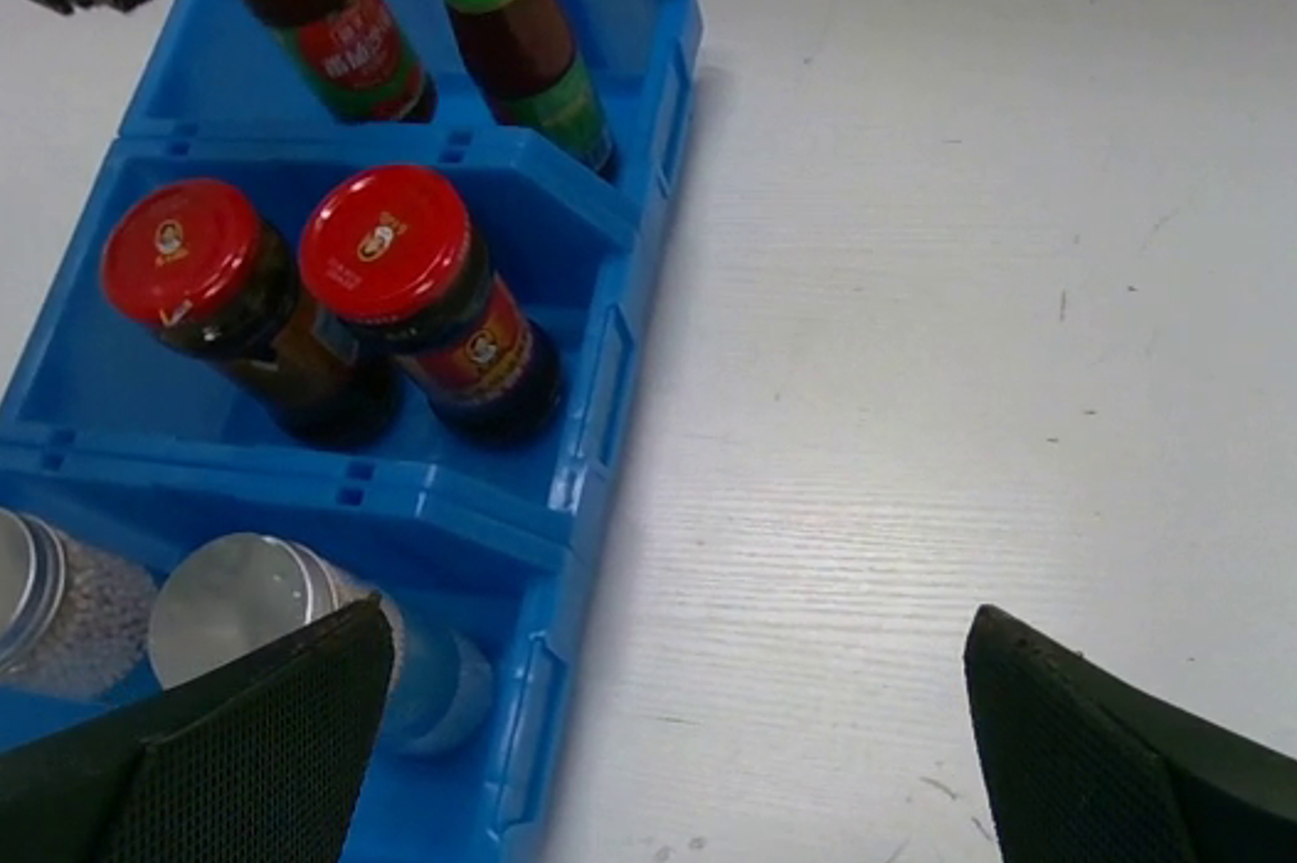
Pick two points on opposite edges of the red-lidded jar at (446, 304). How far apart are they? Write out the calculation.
Real span: about 13.9 cm
Opposite edges: (333, 191), (553, 411)
Apparent span = sqrt((553 - 333)^2 + (411 - 191)^2) = 311 px
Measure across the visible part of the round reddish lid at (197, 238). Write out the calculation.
Real span: about 6.5 cm
Opposite edges: (117, 309), (245, 197)
Apparent span = sqrt((245 - 117)^2 + (309 - 197)^2) = 170 px
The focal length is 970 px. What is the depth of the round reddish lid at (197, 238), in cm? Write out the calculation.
Distance from the camera = focal length * real span / apparent span = 970 * 6.5 / 170 = 37.1 cm
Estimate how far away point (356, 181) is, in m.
0.369
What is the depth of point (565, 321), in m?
0.492
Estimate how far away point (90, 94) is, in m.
0.614
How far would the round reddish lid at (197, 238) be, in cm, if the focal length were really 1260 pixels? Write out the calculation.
Distance from the camera = focal length * real span / apparent span = 1260 * 6.5 / 170 = 48.2 cm
